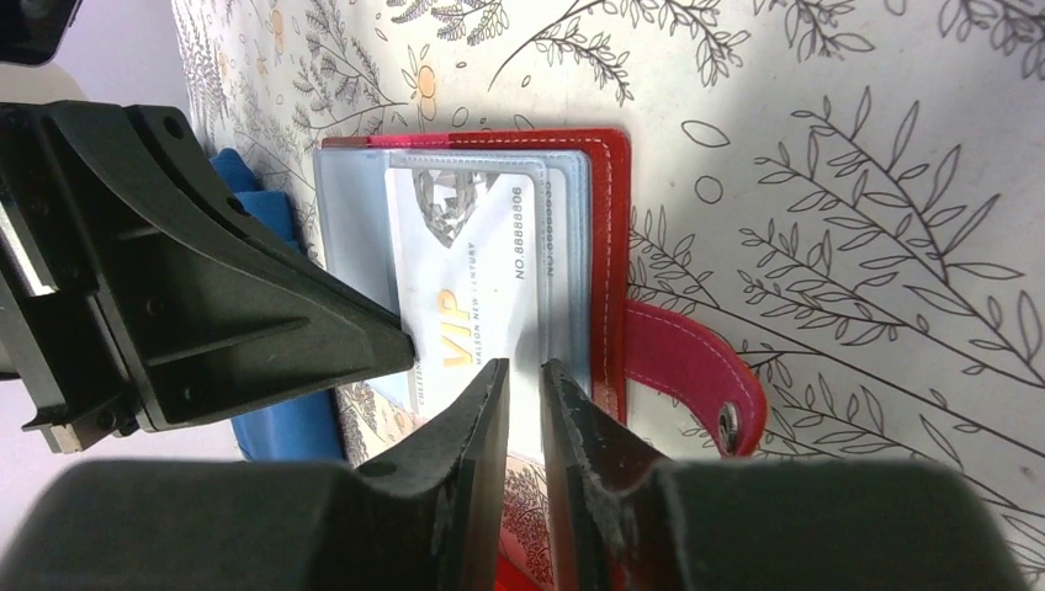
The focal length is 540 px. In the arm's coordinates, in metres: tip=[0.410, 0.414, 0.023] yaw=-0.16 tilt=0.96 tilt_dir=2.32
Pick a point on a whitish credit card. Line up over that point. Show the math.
Whitish credit card: at (462, 212)
Going straight down, the gripper lands at: (539, 361)
Gap right in the image ≈ -0.030 m
Gap up in the image ≈ 0.040 m
Image right, in the arm's axes = (cos(yaw), sin(yaw)) = (cos(-0.16), sin(-0.16)) = (0.987, -0.159)
Image up, in the arm's axes = (-sin(yaw), cos(yaw)) = (0.159, 0.987)
Move = gap right * image right + gap up * image up = -0.030 * (0.987, -0.159) + 0.040 * (0.159, 0.987) = (-0.023, 0.044) m
New position = tip + move = (0.410, 0.414) + (-0.023, 0.044) = (0.387, 0.458) m
Length of the move = sqrt((-0.023)^2 + 0.044^2) = 0.050 m
Lined up already (within 0.02 m)? 0.050 >= 0.02, so no
